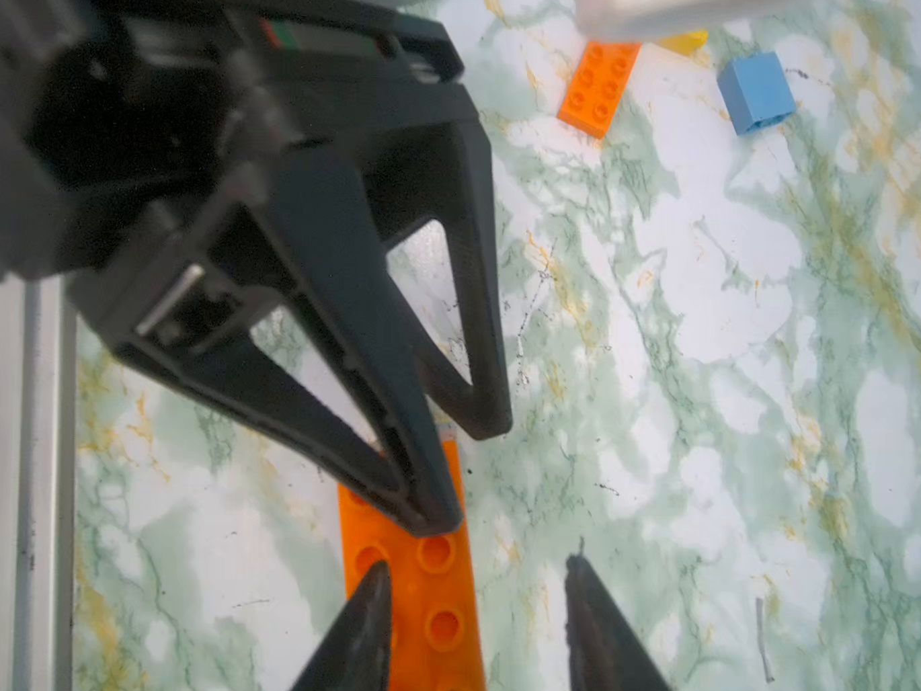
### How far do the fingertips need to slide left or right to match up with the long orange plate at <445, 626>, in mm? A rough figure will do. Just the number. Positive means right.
-10

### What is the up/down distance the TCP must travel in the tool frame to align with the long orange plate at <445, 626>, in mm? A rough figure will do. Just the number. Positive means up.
-20

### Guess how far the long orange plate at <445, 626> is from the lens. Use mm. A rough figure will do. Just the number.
107

